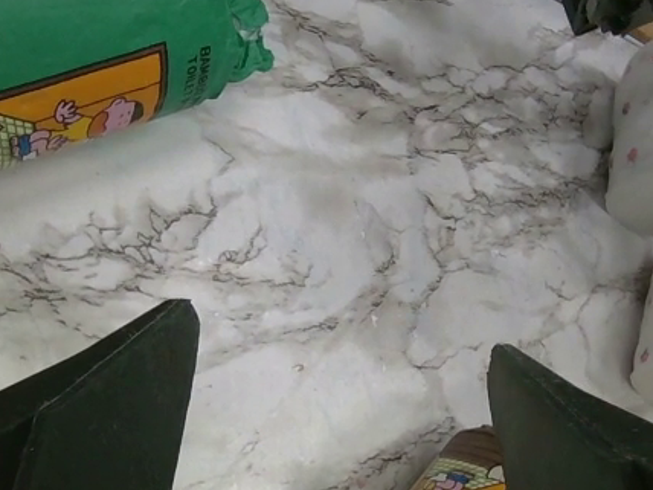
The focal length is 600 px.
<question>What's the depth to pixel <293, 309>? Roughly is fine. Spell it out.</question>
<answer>Two hundred ninety-five millimetres</answer>
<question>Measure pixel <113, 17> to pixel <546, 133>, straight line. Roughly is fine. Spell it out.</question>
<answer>Three hundred nineteen millimetres</answer>
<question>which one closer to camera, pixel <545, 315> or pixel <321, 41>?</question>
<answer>Pixel <321, 41></answer>
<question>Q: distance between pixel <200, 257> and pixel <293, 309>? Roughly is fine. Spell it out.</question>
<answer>Fifty-two millimetres</answer>
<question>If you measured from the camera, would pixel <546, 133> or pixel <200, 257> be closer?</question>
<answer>Pixel <200, 257></answer>
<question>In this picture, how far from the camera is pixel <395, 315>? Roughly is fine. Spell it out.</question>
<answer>Three hundred twenty-five millimetres</answer>
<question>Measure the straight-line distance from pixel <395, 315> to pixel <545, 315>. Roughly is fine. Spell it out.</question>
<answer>One hundred twenty-three millimetres</answer>
